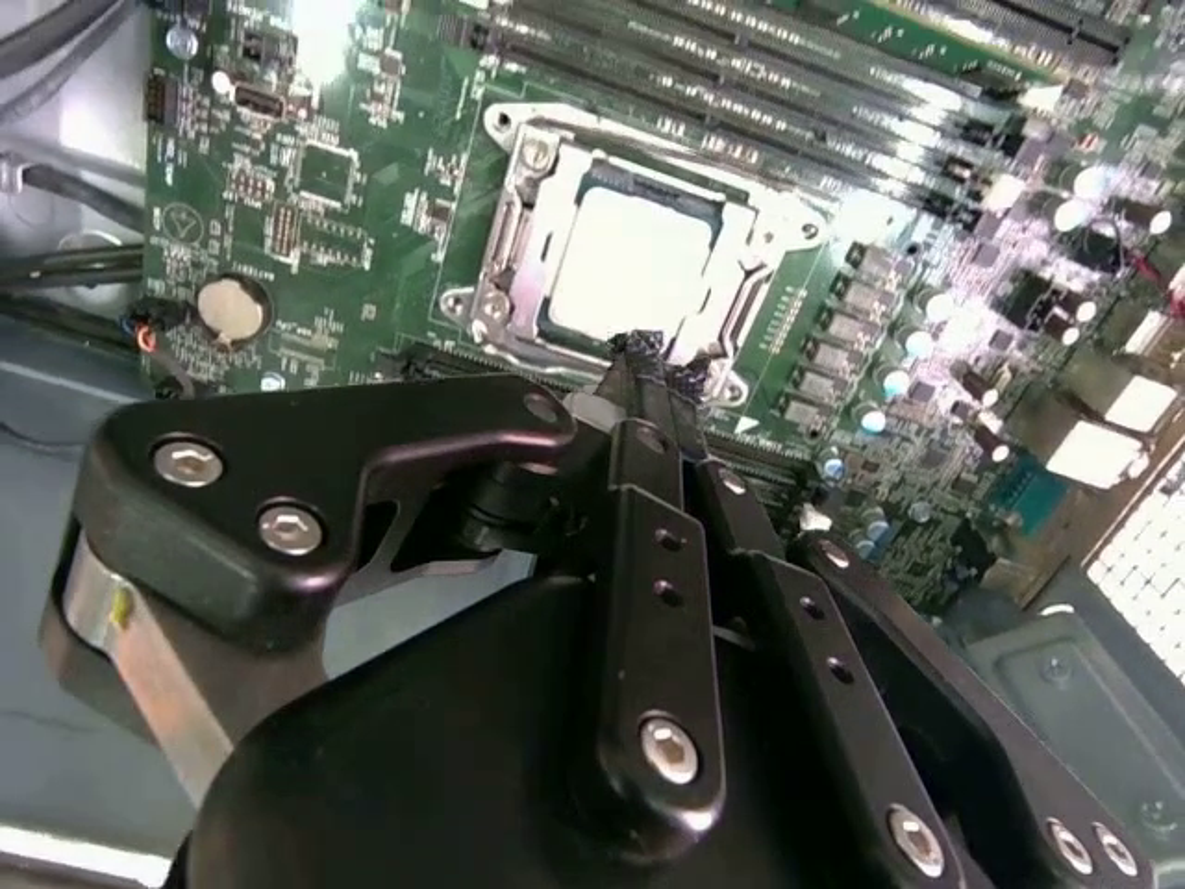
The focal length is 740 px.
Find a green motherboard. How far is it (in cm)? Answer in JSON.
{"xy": [895, 208], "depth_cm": 21.2}
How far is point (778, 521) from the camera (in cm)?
25.7
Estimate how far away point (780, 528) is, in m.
0.254
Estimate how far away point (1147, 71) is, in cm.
19.4
